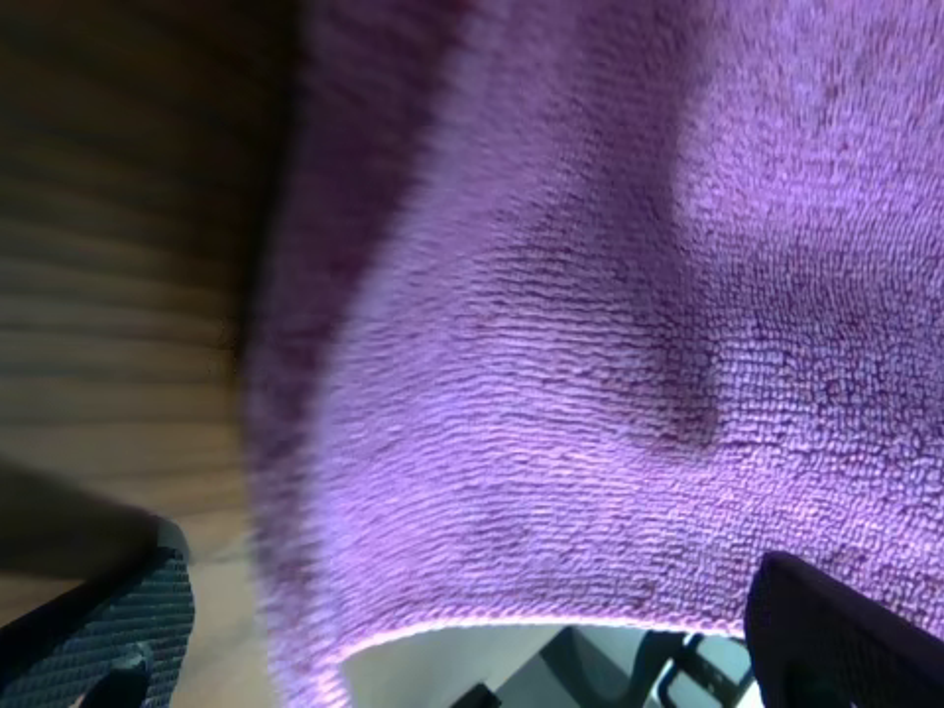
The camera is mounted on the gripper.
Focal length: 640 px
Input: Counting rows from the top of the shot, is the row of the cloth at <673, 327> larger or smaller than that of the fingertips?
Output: Smaller.
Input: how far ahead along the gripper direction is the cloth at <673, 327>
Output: Approx. 3.1 cm.
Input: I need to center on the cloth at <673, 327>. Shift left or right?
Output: Right.
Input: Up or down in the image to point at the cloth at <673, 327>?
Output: Up.
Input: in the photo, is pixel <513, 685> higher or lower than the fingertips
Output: Lower.
